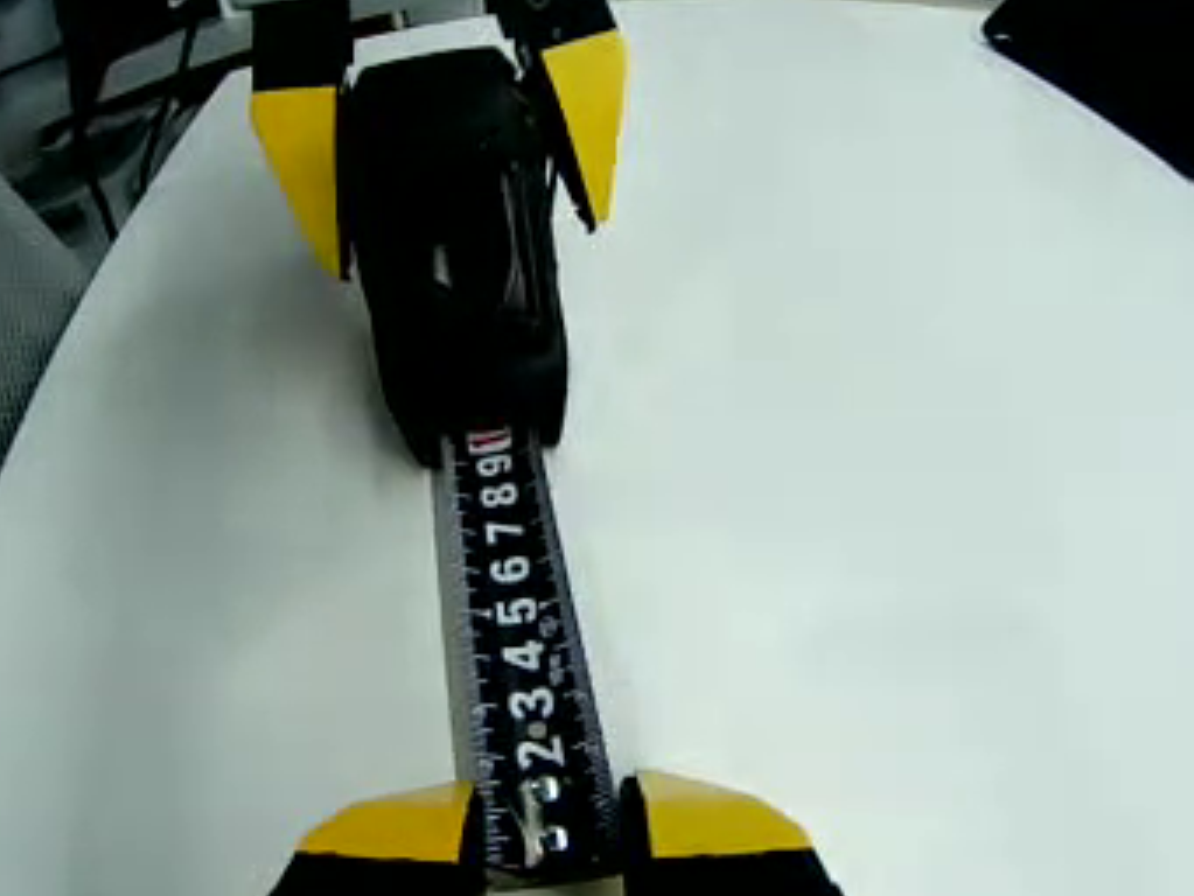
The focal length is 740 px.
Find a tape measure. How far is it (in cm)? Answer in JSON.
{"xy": [547, 792], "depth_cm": 11.5}
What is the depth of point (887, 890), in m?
0.104
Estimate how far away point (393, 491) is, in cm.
18.0
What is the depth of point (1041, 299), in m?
0.212
